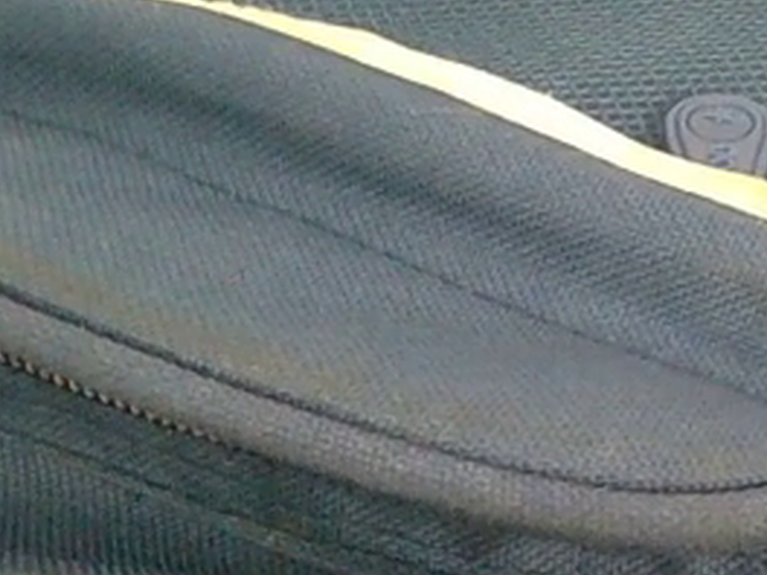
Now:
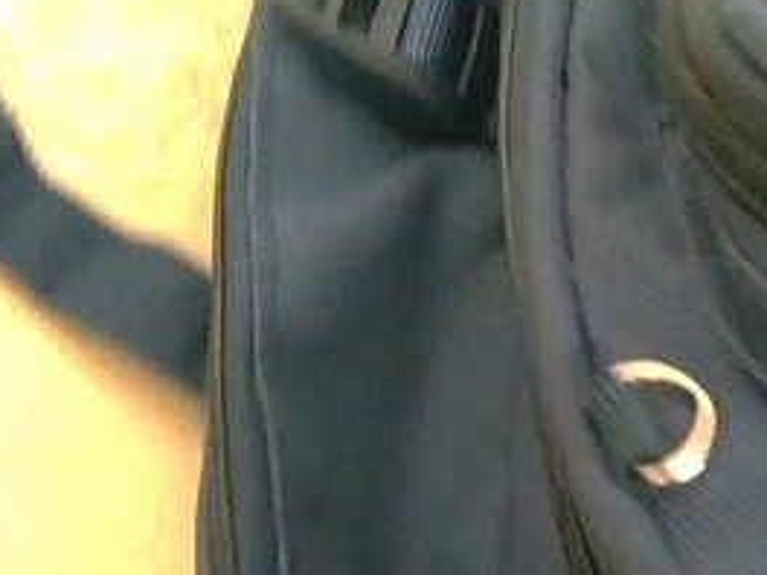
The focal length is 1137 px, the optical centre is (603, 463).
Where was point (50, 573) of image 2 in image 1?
out of view
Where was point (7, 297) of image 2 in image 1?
out of view
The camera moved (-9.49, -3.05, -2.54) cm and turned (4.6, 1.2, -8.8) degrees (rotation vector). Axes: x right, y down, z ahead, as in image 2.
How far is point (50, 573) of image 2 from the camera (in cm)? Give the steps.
In image 1: out of view, so can't triangulate
Depth by eye ≈ 19.9 cm
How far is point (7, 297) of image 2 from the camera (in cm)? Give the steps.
In image 1: out of view, so can't triangulate
Depth by eye ≈ 21.5 cm
